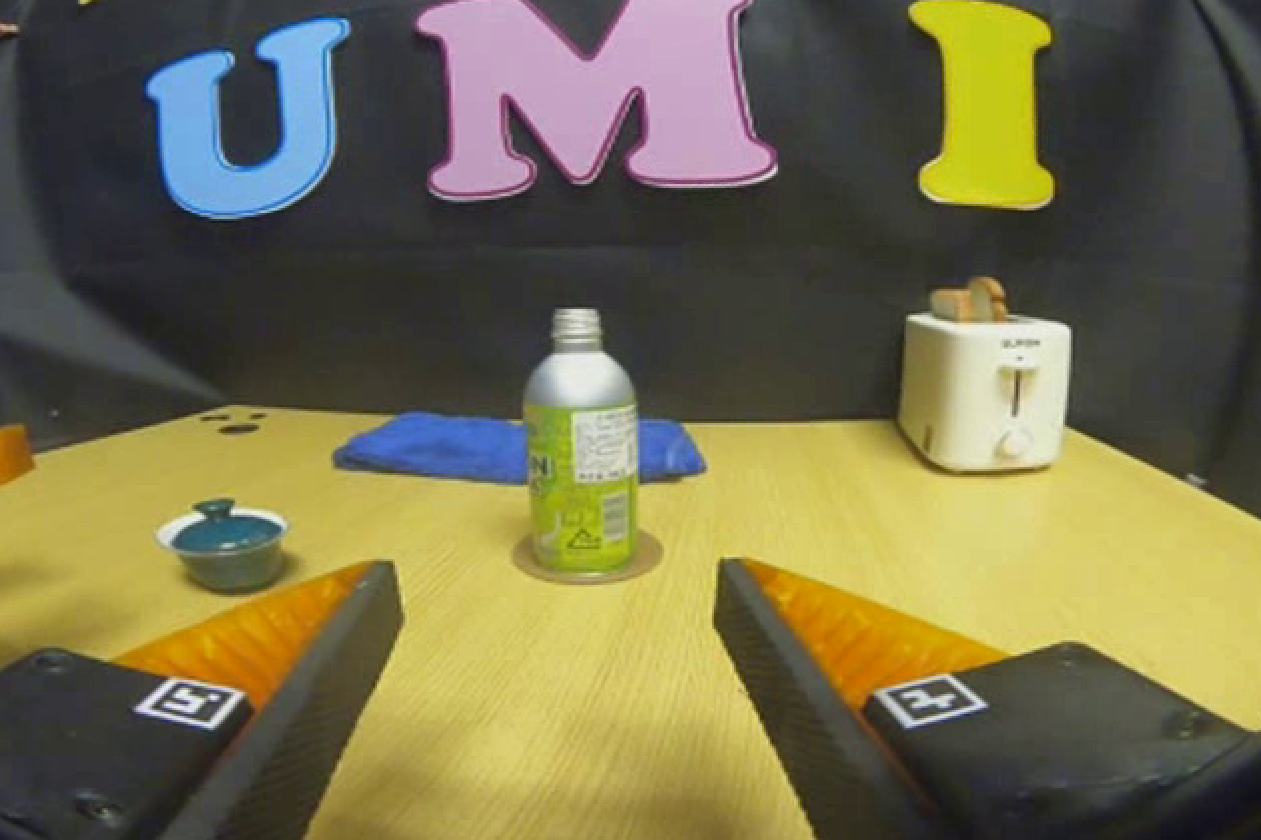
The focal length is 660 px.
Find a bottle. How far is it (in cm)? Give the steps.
Position in the image: (583, 447)
Edges: (526, 442), (640, 439)
Span in pixels = √((640 − 526)² + (442 − 439)²) = 114 px
True span ≈ 6.1 cm
Depth = focal length × true span ÷ span in pixels = 660 × 6.1 ÷ 114 = 35.3 cm
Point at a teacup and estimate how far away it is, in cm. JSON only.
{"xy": [224, 543], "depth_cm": 32.7}
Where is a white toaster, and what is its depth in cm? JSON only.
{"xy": [984, 386], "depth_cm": 43.3}
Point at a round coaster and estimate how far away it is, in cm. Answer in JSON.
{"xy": [587, 577], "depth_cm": 35.7}
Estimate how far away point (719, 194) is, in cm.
61.4
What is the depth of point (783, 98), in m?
0.565
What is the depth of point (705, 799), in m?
0.177
